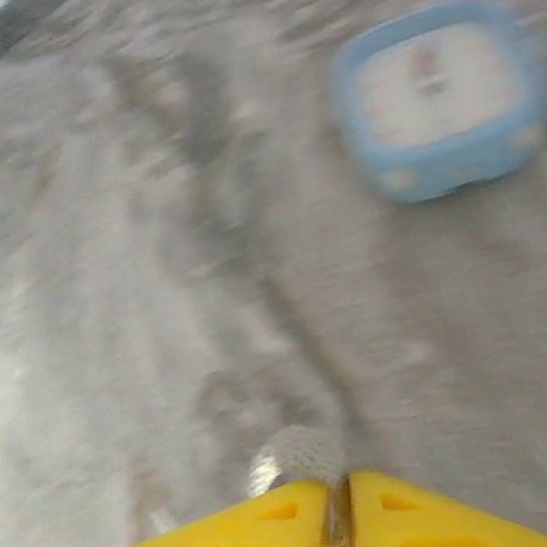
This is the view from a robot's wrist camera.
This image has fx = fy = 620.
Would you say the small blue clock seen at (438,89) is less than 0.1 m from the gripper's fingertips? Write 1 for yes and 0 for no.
0

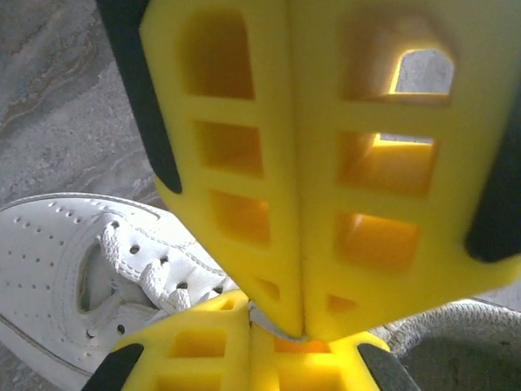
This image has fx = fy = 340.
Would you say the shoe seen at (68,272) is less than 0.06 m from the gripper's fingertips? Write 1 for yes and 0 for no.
0

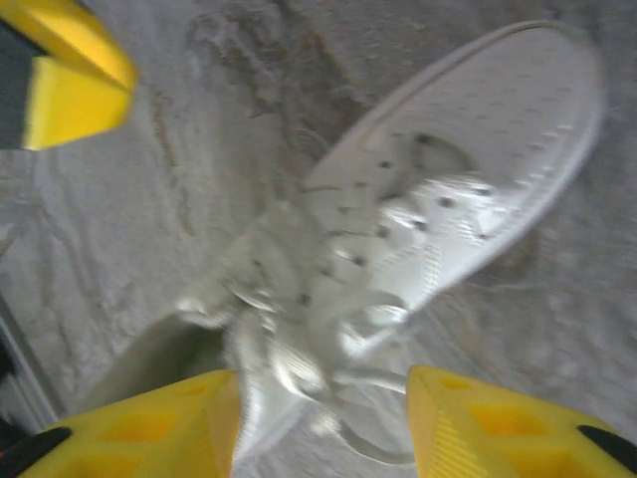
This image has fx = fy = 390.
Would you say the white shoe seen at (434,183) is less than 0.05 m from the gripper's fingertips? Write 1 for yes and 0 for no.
0

